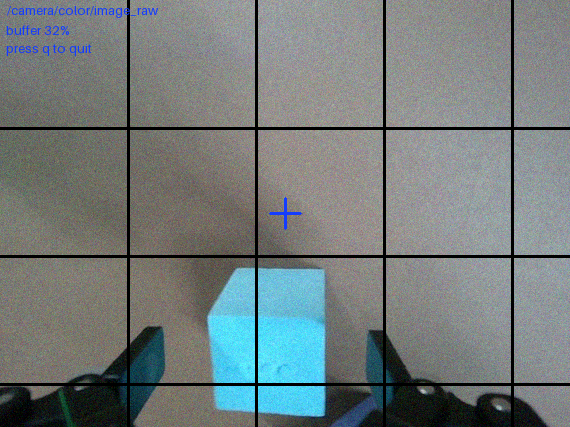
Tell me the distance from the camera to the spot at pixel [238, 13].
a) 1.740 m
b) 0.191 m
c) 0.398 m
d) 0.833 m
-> b)
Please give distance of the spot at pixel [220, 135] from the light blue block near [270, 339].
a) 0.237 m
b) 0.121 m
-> b)
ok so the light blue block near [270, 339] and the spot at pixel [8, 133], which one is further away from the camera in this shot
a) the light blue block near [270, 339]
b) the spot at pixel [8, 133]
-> b)
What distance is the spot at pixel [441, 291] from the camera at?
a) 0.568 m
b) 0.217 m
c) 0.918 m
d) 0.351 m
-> b)
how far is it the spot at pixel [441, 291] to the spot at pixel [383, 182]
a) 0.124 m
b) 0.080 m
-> b)
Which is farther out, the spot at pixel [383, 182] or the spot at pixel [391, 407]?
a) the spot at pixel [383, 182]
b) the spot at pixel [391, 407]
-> a)
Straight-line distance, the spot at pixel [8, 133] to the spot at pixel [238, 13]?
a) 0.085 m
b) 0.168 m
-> b)
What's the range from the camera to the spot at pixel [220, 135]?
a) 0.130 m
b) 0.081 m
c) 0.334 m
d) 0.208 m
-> d)
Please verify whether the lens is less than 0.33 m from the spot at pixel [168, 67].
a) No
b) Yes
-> b)
